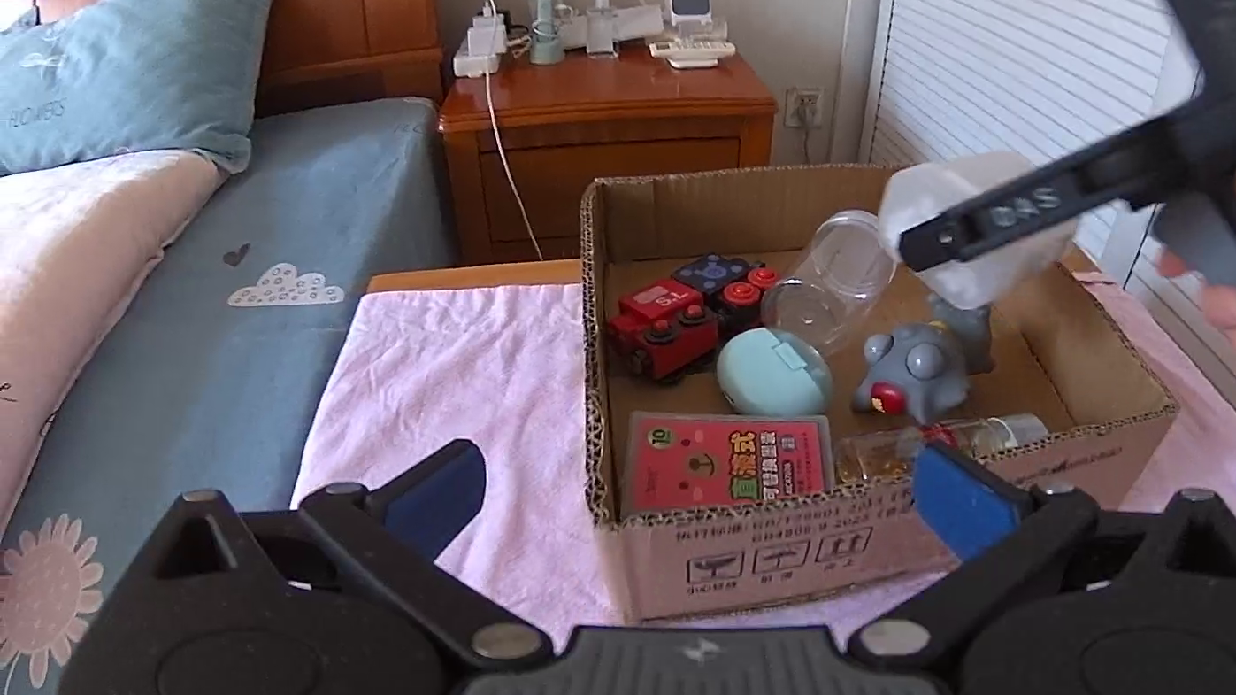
### Would panning the wrist camera slightly left bring the cardboard box at column 894, row 551 nearer the image centre?
no

### A curtain is lowered over the photo from its top edge. Which of the red toy train or the card pack gets covered first?
the red toy train

